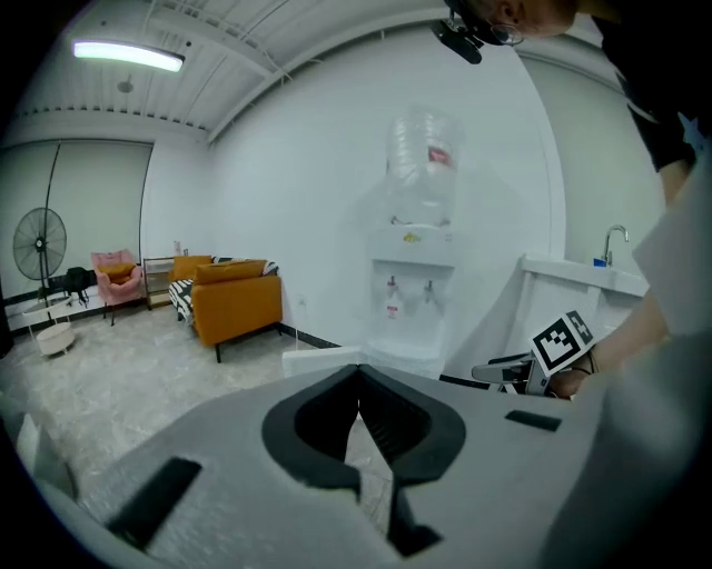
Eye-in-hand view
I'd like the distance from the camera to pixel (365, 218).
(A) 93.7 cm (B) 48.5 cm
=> (A) 93.7 cm
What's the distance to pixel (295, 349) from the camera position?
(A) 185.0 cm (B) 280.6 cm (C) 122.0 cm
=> (C) 122.0 cm
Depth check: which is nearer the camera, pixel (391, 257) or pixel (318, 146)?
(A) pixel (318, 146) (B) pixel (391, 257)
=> (B) pixel (391, 257)
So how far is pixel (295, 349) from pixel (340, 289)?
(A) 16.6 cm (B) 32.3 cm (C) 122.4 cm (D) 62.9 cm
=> (D) 62.9 cm
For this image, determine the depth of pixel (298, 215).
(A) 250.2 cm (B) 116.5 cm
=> (B) 116.5 cm
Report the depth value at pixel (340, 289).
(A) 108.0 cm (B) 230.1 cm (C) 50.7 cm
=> (A) 108.0 cm
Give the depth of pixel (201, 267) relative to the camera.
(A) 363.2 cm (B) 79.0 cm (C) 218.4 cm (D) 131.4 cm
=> (B) 79.0 cm
